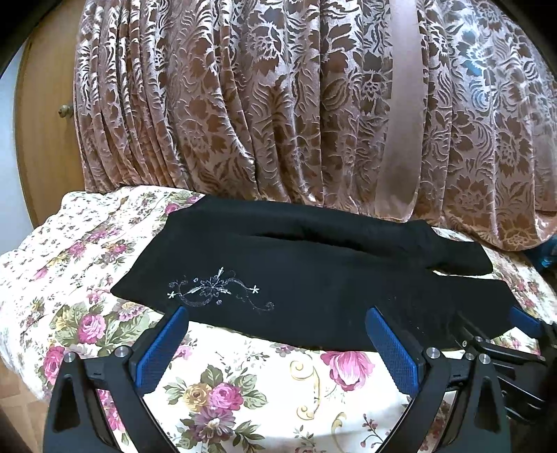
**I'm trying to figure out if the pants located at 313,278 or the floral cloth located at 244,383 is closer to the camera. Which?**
The floral cloth

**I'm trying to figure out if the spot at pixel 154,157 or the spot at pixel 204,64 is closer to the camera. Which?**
The spot at pixel 204,64

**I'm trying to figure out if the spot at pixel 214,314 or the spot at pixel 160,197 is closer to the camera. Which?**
The spot at pixel 214,314

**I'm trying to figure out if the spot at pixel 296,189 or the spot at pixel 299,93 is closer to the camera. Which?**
The spot at pixel 299,93

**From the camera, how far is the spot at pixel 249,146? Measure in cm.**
49.3 cm

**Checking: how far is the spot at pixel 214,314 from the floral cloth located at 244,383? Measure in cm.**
9.4 cm

